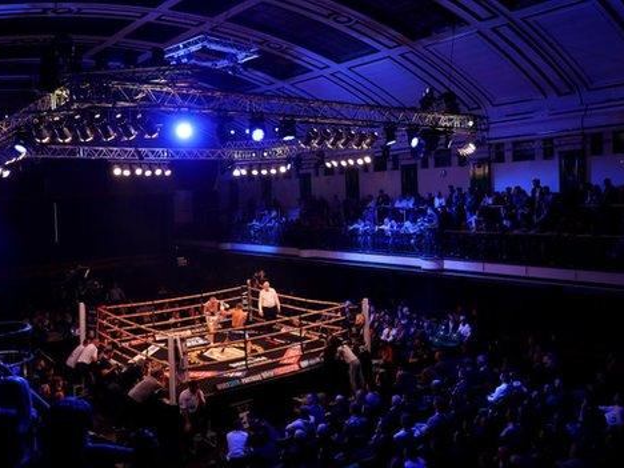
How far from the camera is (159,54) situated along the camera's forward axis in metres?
11.3

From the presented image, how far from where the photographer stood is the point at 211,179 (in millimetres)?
27114

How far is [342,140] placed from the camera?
13.7 meters

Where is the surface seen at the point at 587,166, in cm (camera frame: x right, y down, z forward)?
(711, -176, 1522)

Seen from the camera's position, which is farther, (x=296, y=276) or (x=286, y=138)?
(x=296, y=276)

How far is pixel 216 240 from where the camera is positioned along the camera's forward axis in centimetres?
2444

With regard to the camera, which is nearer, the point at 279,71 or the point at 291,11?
the point at 291,11

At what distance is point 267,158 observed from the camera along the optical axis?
19185 millimetres

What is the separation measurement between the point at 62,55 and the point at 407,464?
9208 millimetres

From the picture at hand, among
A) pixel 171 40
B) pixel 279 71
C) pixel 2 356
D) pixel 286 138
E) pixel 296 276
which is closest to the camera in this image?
pixel 2 356

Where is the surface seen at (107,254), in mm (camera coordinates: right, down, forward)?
(-8505, 832, 23913)

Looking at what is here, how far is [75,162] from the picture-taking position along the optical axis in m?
21.7

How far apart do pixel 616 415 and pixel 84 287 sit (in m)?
17.1

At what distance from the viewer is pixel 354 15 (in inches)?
521

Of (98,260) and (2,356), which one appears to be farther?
(98,260)

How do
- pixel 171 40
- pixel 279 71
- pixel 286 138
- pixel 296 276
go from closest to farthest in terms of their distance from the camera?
pixel 286 138 < pixel 171 40 < pixel 279 71 < pixel 296 276

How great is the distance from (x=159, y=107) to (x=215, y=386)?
5216 millimetres

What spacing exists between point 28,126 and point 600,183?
13470mm

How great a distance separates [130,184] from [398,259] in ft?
41.0

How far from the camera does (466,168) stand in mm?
18124

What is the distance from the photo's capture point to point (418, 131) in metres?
13.3

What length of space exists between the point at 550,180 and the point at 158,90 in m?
11.1

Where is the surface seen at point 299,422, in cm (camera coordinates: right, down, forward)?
(-19, 279, 863)
